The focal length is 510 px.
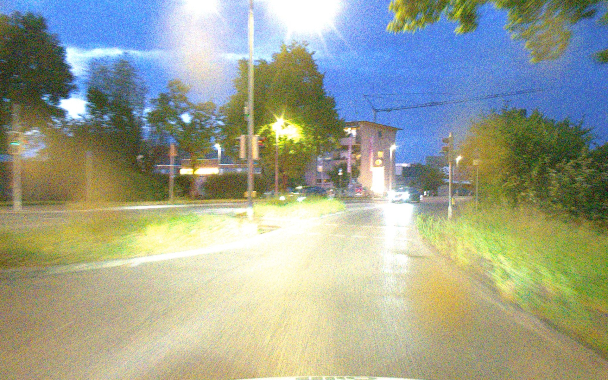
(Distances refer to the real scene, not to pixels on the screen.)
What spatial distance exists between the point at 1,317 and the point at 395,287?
5.19 meters

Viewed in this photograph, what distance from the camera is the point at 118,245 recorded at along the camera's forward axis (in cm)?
953

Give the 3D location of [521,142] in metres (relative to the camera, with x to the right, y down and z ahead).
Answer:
(7.28, -1.45, 17.51)

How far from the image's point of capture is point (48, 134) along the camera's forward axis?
3601cm

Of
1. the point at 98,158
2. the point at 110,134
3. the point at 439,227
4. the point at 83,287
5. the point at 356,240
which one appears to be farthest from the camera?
the point at 110,134

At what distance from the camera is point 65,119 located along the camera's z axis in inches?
1402

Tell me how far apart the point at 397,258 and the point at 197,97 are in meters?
24.8

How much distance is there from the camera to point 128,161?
40.4 m

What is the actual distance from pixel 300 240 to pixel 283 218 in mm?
6813

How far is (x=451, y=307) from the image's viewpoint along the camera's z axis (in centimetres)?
647

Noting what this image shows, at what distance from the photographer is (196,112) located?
35.9 m

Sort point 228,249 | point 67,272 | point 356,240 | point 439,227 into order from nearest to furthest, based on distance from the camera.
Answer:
point 67,272 < point 228,249 < point 356,240 < point 439,227

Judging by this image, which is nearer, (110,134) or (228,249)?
(228,249)

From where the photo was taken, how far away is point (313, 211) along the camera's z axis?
2280 centimetres

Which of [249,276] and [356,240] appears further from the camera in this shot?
[356,240]

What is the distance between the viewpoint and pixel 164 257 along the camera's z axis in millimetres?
9867

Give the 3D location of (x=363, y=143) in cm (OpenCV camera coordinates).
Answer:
(754, -575, 7075)

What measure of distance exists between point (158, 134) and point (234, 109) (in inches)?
275

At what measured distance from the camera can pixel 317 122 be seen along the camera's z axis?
40.3m

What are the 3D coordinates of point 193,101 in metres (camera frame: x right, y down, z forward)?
(-7.72, -5.44, 34.20)

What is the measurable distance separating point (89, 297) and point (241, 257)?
4096 mm

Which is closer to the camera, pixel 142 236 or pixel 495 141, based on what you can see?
pixel 142 236

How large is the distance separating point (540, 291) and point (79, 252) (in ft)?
24.1
